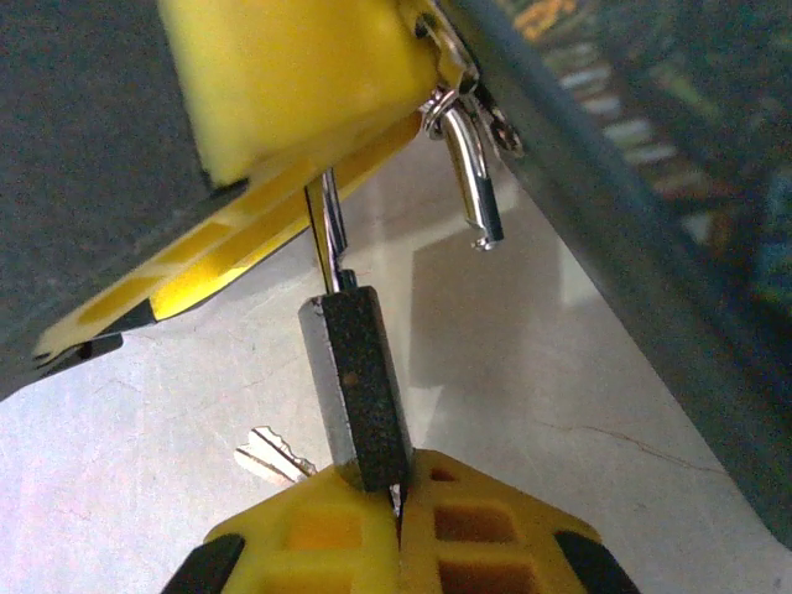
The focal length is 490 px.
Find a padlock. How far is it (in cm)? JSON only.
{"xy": [359, 394], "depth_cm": 6.9}
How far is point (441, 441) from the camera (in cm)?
10.5
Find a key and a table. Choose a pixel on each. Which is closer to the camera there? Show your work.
Key: at (275, 451), depth ≈ 12.1 cm
Table: at (532, 371), depth ≈ 10.0 cm
Comparison: 10.0 < 12.1
Closer: table
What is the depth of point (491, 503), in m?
0.071
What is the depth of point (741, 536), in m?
0.081
